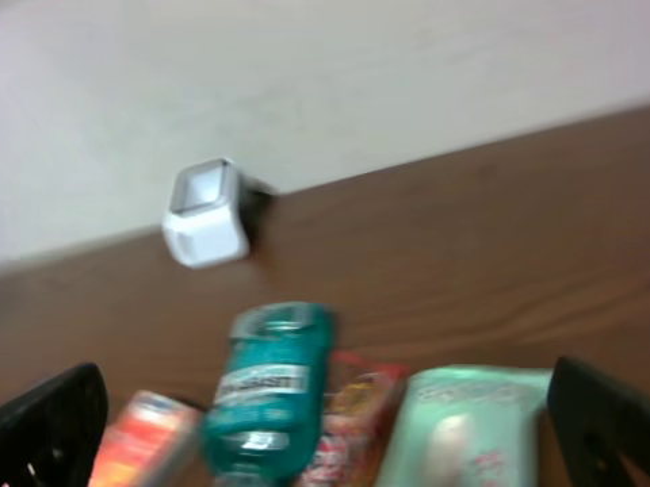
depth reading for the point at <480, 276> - 36.0 cm
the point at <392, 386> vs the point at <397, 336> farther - The point at <397, 336>
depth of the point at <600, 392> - 7.9 cm
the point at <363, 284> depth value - 40.0 cm
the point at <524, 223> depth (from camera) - 40.2 cm
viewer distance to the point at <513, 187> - 45.9 cm
